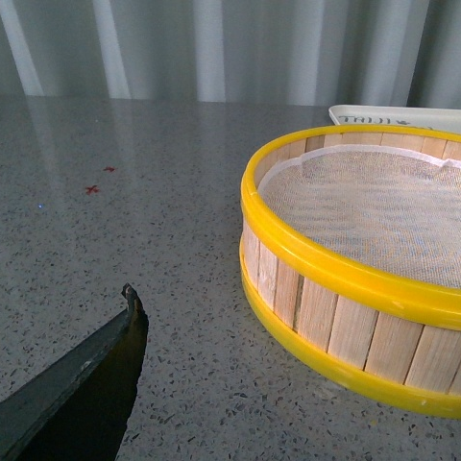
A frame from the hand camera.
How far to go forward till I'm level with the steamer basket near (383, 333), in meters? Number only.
0.040
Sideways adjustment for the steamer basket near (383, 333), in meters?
right by 0.039
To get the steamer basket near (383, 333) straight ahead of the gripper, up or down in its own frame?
down
